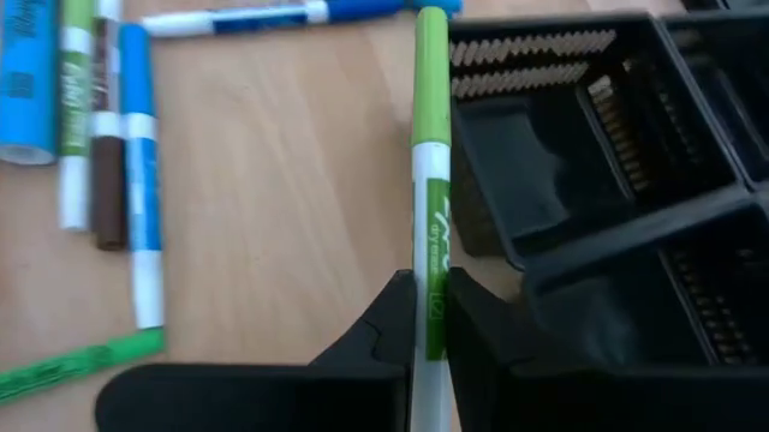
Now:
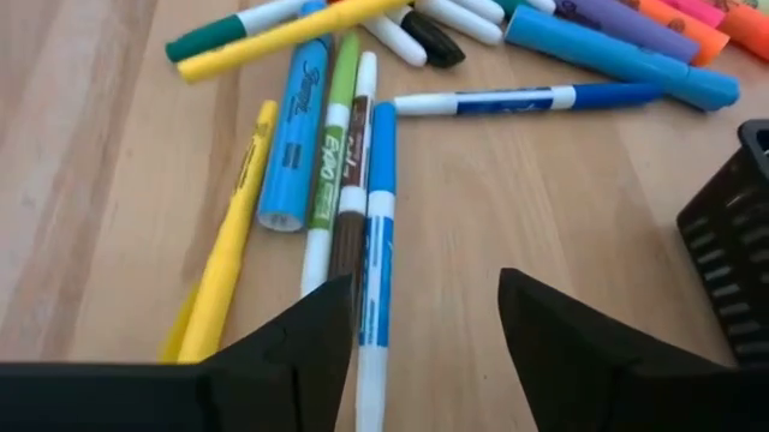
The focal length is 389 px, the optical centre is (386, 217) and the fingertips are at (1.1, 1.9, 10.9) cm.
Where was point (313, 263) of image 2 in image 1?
[70, 189]
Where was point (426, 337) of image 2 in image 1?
[203, 236]
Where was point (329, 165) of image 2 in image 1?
[73, 92]
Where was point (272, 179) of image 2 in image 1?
[2, 111]
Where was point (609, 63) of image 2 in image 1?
out of view
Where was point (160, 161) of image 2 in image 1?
out of view
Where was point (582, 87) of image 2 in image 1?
[333, 1]
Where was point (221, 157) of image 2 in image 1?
out of view
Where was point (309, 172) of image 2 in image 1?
[49, 101]
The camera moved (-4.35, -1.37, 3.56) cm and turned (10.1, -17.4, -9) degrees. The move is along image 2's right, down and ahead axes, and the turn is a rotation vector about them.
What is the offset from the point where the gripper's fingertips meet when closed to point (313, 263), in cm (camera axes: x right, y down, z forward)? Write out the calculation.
Match in image 1: (70, 189)
Lens distortion: small
With the camera's turn undone = (70, 189) rotated by (-10.1, 17.4, 9) degrees = (234, 224)
Parallax in x = 234 − 313 = -79 px
Pixels from centre = 234 − 386 = -152 px
Depth = (focal length × move right − pixels from centre × move ahead) / parallax = (389 × (-4.35) − (-152) × 3.56) / (-79) = (-1692.15 − (-541.12)) / (-79) = -1151.03 / (-79) = 14.6 cm
Right of the camera = (x − centre x) × depth / focal length = (313 − 386) × 14.6 / 389 = -2.7 cm
Down from the camera = (y − centre y) × depth / focal length = (263 − 217) × 14.6 / 389 = 1.7 cm
Offset = (right, down, depth) − fingertips = (-2.7, 1.7, 14.6) − (1.1, 1.9, 10.9) = (-3.8, -0.2, 3.7) cm
Between the fingers? no
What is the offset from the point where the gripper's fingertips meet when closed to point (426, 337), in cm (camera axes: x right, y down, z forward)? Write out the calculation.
Match in image 1: (203, 236)
Lens distortion: small
With the camera's turn undone = (203, 236) rotated by (-10.1, 17.4, 9) degrees = (325, 283)
Parallax in x = 325 − 426 = -101 px
Pixels from centre = 325 − 386 = -61 px
Depth = (focal length × move right − pixels from centre × move ahead) / parallax = (389 × (-4.35) − (-61) × 3.56) / (-101) = (-1692.15 − (-217.16)) / (-101) = -1474.99 / (-101) = 14.6 cm
Right of the camera = (x − centre x) × depth / focal length = (426 − 386) × 14.6 / 389 = 1.5 cm
Down from the camera = (y − centre y) × depth / focal length = (337 − 217) × 14.6 / 389 = 4.5 cm
Offset = (right, down, depth) − fingertips = (1.5, 4.5, 14.6) − (1.1, 1.9, 10.9) = (0.4, 2.6, 3.7) cm
Between the fingers? no
